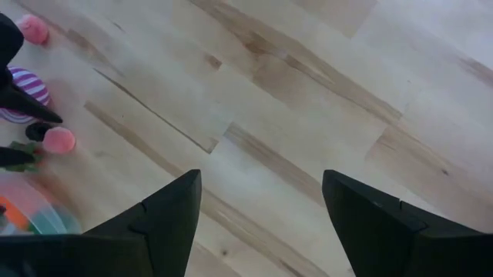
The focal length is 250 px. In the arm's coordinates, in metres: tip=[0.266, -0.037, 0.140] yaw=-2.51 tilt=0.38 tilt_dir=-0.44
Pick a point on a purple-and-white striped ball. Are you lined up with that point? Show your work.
Purple-and-white striped ball: at (28, 81)
Where the gripper would land: (284, 151)
Error right in the picture: about -0.266 m
Error up in the picture: about 0.074 m
Picture right, in the arm's axes = (cos(yaw), sin(yaw)) = (cos(-2.51), sin(-2.51)) = (-0.807, -0.590)
Picture up, in the arm's axes = (-sin(yaw), cos(yaw)) = (0.590, -0.807)
Move = error right * picture right + error up * picture up = -0.266 * (-0.807, -0.590) + 0.074 * (0.590, -0.807) = (0.258, 0.097) m
Goal = tip + move = (0.266, -0.037) + (0.258, 0.097) = (0.524, 0.060) m
Distance to move = sqrt(0.258^2 + 0.097^2) = 0.276 m
Lined up (within 0.02 m)? 0.276 >= 0.02, so no
